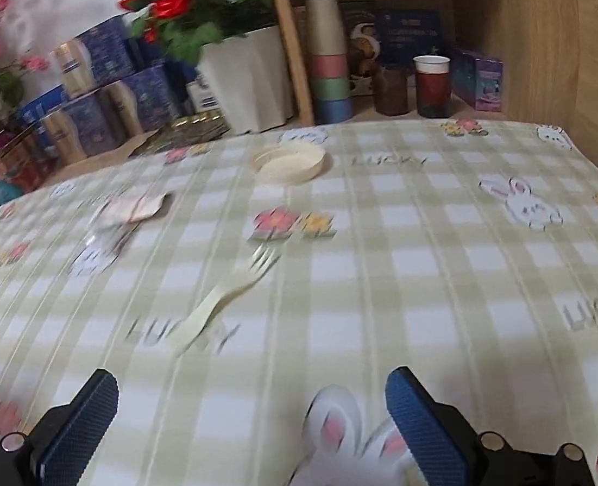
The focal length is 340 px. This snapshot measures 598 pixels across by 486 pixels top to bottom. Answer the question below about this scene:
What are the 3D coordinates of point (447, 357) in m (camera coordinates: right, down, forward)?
(0.097, 0.069, 0.191)

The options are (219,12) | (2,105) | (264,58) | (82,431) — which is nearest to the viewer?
(82,431)

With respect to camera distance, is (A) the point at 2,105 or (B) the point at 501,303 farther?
(A) the point at 2,105

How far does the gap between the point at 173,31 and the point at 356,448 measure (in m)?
0.572

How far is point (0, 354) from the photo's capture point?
0.749 ft

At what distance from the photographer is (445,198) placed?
0.322 meters

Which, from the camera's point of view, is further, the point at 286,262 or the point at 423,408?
the point at 286,262

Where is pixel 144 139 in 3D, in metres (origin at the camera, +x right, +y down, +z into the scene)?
(-0.373, -0.267, 0.740)

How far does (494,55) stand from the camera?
1.757ft

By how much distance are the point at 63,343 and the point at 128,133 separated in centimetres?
70.4

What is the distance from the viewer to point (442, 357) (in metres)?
0.192

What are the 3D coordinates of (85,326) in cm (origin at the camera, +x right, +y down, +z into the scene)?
(-19.0, 7.1, 24.8)

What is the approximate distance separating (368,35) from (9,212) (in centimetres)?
87.7

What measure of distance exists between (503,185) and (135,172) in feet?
1.733

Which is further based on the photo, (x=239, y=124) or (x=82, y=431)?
(x=239, y=124)

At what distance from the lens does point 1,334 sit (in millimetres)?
251

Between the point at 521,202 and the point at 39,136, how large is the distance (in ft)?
3.620

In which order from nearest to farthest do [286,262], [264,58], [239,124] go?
1. [286,262]
2. [264,58]
3. [239,124]

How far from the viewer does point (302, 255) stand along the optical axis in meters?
0.282

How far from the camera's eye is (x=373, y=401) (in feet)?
0.580

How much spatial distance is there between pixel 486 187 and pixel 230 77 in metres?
0.425

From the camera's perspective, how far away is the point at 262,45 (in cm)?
48.6

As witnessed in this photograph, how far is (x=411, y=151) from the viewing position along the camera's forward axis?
40.8 cm
